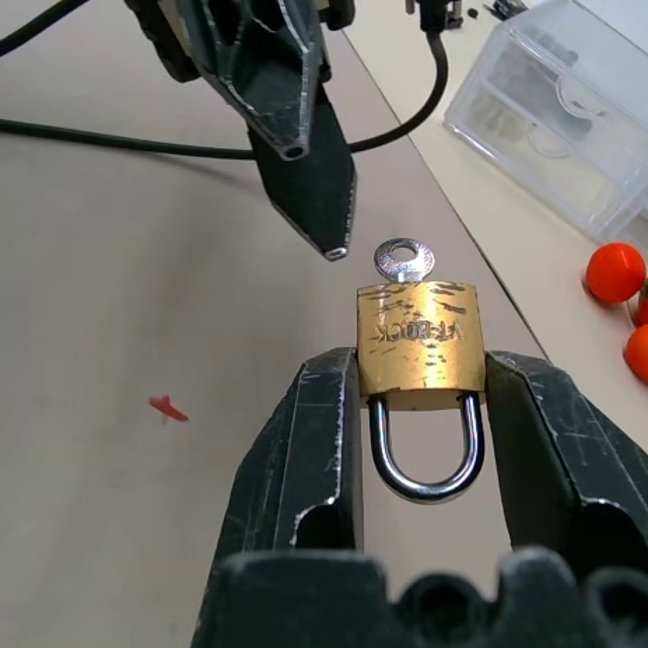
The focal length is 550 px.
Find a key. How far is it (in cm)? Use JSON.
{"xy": [403, 261], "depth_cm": 12.0}
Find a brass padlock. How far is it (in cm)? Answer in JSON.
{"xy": [420, 342], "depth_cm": 10.4}
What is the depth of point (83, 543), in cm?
17.3
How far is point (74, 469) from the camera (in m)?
0.185
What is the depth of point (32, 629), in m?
0.156
